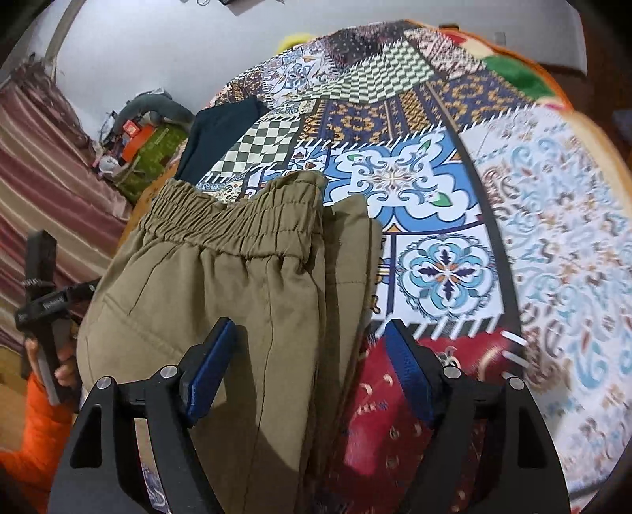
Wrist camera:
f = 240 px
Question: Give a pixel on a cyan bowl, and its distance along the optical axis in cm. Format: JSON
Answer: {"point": null, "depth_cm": null}

